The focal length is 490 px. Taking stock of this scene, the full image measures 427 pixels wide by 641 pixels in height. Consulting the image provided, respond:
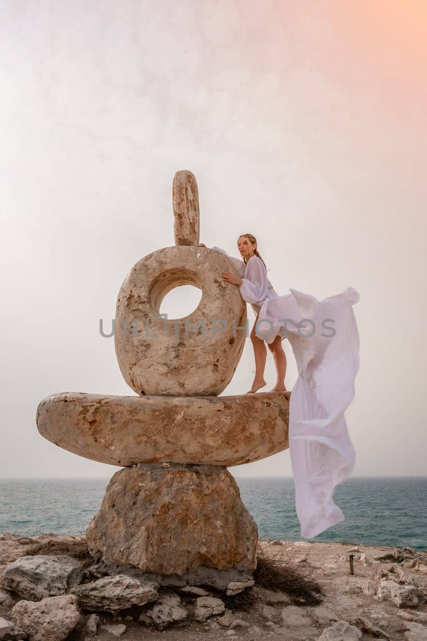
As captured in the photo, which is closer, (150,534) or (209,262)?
(150,534)

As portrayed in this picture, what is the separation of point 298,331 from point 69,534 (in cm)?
488

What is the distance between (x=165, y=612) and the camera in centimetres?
386

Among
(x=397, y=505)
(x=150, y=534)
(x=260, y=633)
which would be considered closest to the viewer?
(x=260, y=633)

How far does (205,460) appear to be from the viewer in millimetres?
4670

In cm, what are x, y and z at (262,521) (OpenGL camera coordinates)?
(148, -605, -1471)

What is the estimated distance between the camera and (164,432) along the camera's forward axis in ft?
15.0

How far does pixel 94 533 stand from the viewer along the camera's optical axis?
15.7 feet

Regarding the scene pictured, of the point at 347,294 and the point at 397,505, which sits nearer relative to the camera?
the point at 347,294

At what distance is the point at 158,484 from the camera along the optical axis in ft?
15.1

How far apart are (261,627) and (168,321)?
2845 mm

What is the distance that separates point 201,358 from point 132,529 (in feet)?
5.67

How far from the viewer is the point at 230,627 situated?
12.4 feet

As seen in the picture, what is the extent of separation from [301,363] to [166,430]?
150cm

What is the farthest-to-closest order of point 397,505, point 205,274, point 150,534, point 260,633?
point 397,505
point 205,274
point 150,534
point 260,633

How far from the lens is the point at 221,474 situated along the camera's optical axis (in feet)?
15.9

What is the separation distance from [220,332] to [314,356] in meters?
0.97

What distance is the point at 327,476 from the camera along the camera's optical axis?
4344 mm

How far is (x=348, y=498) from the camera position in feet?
121

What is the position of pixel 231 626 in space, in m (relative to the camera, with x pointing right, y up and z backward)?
(0.14, -2.38, -3.79)

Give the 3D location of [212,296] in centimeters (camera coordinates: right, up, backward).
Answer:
(-1, 25, -513)

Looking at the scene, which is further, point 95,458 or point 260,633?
point 95,458

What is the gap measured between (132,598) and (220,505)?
3.72ft
